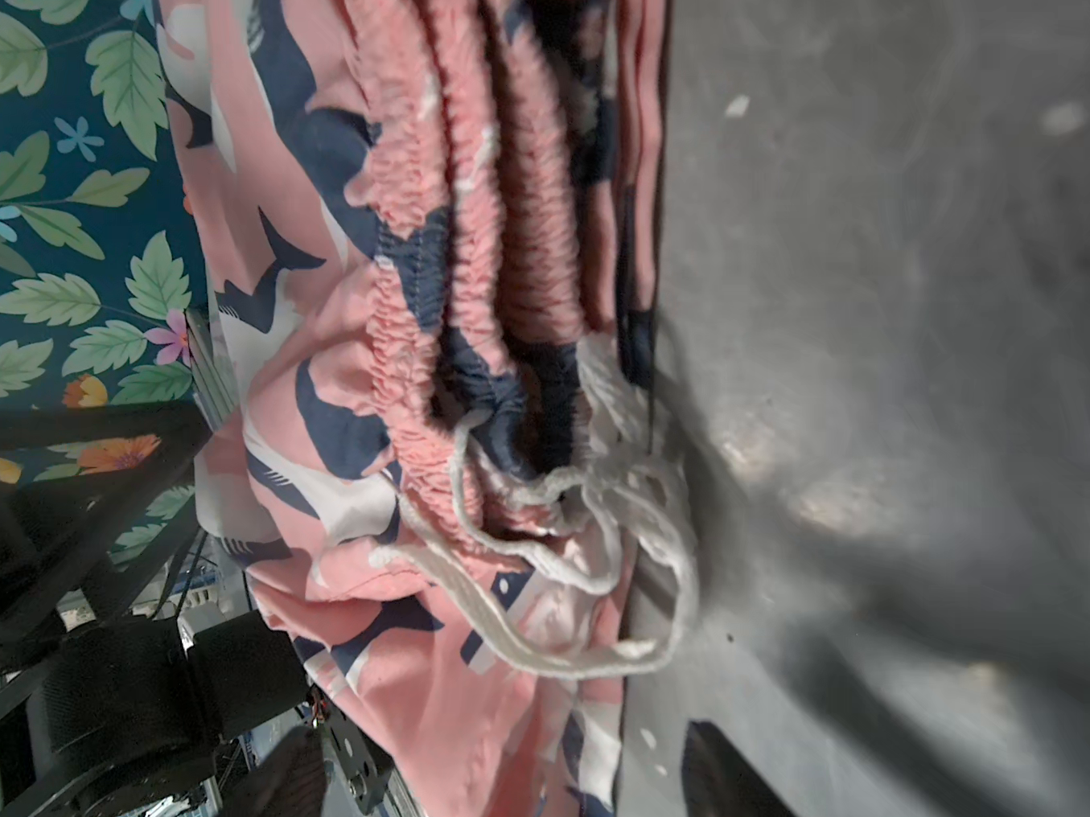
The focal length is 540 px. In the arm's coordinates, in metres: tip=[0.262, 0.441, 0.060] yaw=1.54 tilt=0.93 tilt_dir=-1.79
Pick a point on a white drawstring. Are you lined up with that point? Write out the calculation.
White drawstring: pixel (577, 667)
Where the gripper would land if it went straight down: (609, 663)
Offset right in the picture ≈ -0.004 m
Offset up in the picture ≈ -0.001 m
Picture right, in the arm's axes = (cos(yaw), sin(yaw)) = (cos(1.54), sin(1.54)) = (0.031, 1.000)
Picture up, in the arm's axes = (-sin(yaw), cos(yaw)) = (-1.000, 0.031)
Move = offset right × picture right + offset up × picture up = -0.004 × (0.031, 1.000) + (-0.001) × (-1.000, 0.031) = (0.001, -0.004) m
New position = tip + move = (0.262, 0.441) + (0.001, -0.004) = (0.263, 0.437) m
Distance to move = √(0.001² + (-0.004)²) = 0.004 m
Lined up (within 0.02 m)? 0.004 < 0.02, so yes
